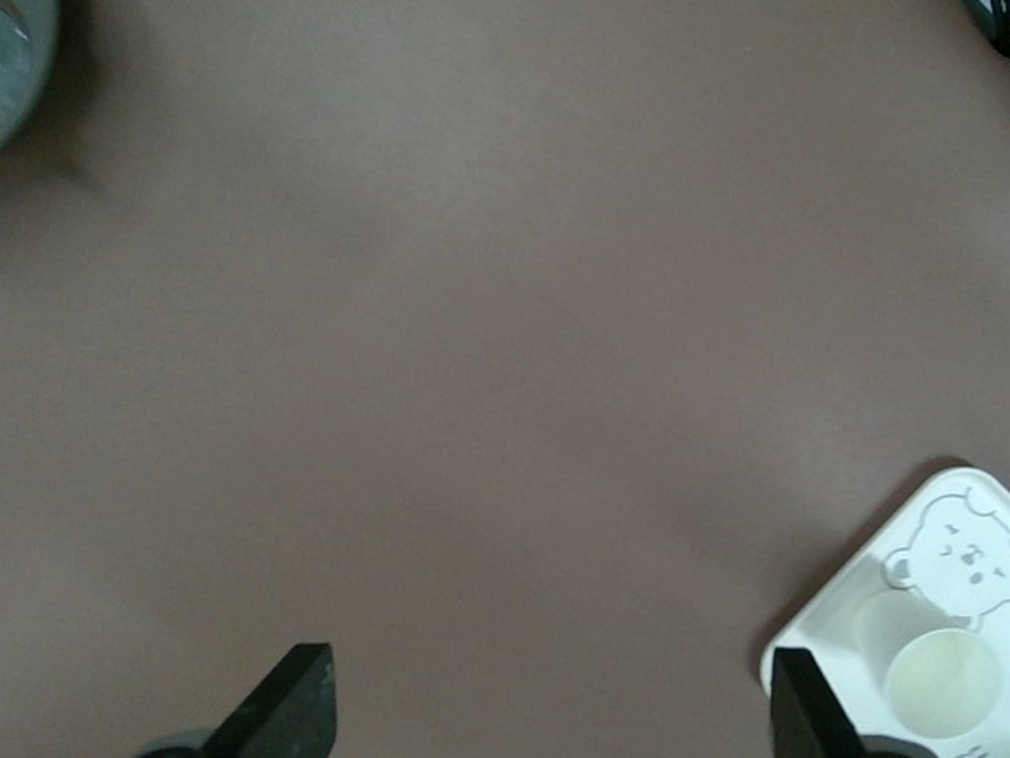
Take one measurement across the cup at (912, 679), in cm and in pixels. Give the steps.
True size ≈ 6.5 cm
Edges: (892, 711), (949, 623)
Apparent size = sqrt((949 - 892)^2 + (711 - 623)^2) = 105 px
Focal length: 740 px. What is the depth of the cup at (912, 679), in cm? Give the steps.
Depth = focal length * true size / apparent size = 740 * 6.5 / 105 = 45.8 cm
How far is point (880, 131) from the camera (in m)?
0.482
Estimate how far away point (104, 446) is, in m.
0.497
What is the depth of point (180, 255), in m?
0.478
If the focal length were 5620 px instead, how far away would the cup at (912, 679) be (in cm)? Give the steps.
Depth = focal length * true size / apparent size = 5620 * 6.5 / 105 = 347.9 cm
